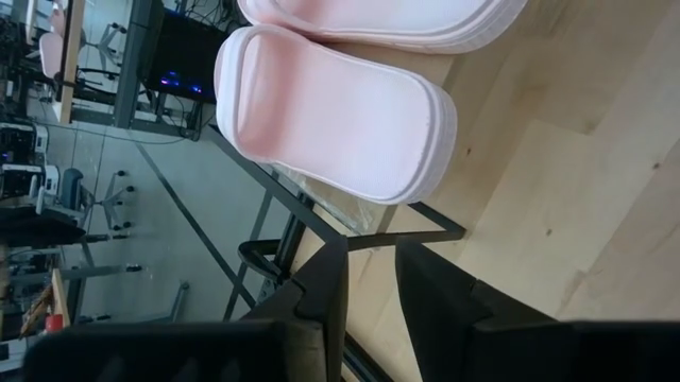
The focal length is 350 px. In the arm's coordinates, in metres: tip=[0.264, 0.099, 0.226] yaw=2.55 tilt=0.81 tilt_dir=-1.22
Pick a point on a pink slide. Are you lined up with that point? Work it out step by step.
Pink slide: at (332, 115)
Where the gripper would land if it went straight down: (538, 235)
Gap right in the image ≈ -0.082 m
Gap up in the image ≈ 0.080 m
Image right, in the arm's axes = (cos(yaw), sin(yaw)) = (cos(2.55), sin(2.55)) = (-0.830, 0.558)
Image up, in the arm's axes = (-sin(yaw), cos(yaw)) = (-0.558, -0.830)
Move = gap right * image right + gap up * image up = -0.082 * (-0.830, 0.558) + 0.080 * (-0.558, -0.830) = (0.023, -0.112) m
Target = tip + move = (0.264, 0.099) + (0.023, -0.112) = (0.287, -0.013) m
Distance to move = sqrt(0.023^2 + (-0.112)^2) = 0.114 m
Lined up (within 0.02 m)? 0.114 >= 0.02, so no
